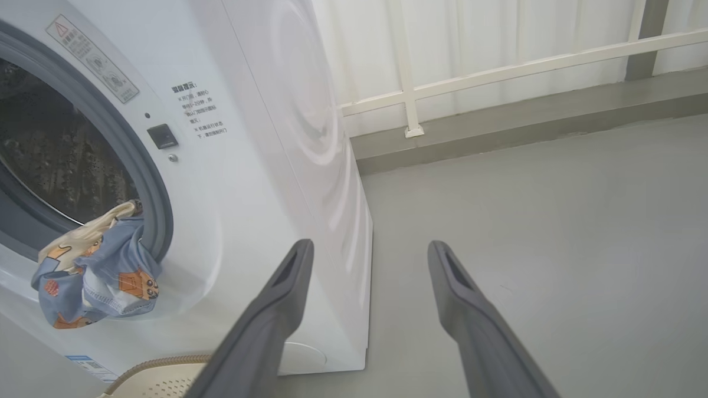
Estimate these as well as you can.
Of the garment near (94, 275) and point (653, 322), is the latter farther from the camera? Yes.
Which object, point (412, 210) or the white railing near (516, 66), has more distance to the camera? The white railing near (516, 66).
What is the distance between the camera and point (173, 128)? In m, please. 0.294 meters.
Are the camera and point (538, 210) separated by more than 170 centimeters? No.
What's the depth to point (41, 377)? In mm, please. 666 millimeters.
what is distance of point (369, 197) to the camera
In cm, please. 104.3 centimeters.
